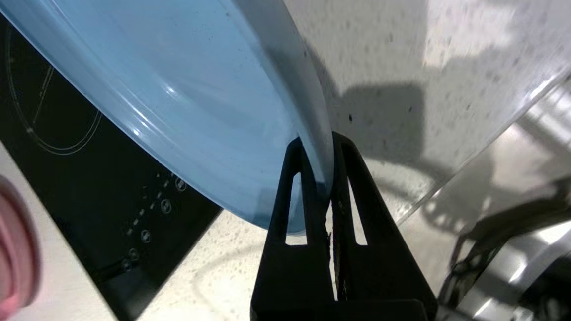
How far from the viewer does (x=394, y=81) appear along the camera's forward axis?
0.202 m

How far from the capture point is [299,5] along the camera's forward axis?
225 millimetres

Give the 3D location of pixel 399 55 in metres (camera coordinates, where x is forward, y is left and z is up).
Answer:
(0.198, -0.071, 0.065)

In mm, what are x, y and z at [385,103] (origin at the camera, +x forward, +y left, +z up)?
(206, -64, 37)

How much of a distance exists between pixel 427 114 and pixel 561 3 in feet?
0.268

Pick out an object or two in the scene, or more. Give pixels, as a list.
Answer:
- light-blue plate (174, 87)
- speckled white countertop (412, 52)
- black induction hob (74, 186)

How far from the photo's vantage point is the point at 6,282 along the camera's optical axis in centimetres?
45.7

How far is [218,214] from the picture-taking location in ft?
0.903

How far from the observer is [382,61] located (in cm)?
20.4

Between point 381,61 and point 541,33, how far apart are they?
0.270 feet

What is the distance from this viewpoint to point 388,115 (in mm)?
206

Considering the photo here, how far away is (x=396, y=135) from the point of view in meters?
0.206

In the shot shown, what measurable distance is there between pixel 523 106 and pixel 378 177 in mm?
90

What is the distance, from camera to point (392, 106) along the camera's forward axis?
20.4cm
